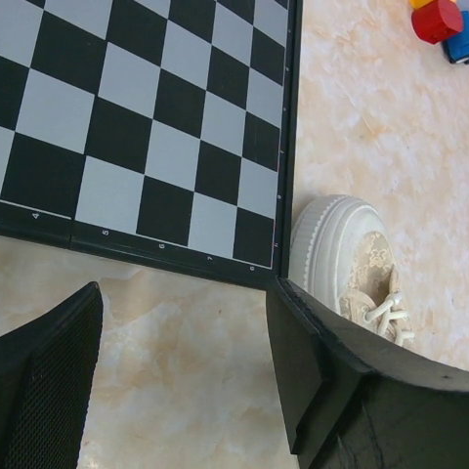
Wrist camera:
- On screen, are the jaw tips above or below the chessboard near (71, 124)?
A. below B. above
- A. below
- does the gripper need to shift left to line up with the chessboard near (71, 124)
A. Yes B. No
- A. Yes
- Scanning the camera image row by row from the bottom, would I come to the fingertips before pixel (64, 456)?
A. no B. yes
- A. no
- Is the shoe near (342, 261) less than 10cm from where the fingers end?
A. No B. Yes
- A. No
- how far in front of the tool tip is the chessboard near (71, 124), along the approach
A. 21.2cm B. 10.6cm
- B. 10.6cm
